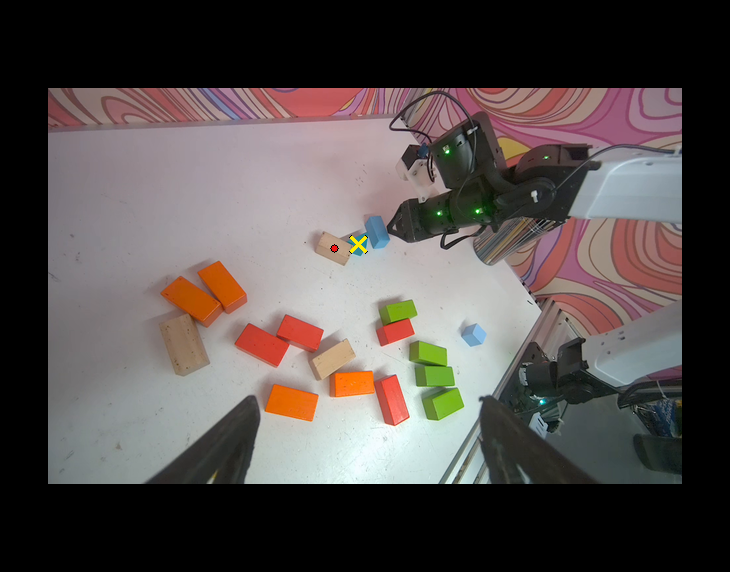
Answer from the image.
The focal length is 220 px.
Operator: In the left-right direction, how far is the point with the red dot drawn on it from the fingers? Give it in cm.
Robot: 5.6 centimeters left.
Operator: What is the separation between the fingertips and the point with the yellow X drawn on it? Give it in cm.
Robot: ~33.9 centimeters.
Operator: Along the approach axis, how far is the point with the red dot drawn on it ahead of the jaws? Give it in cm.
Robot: ~30.9 centimeters.
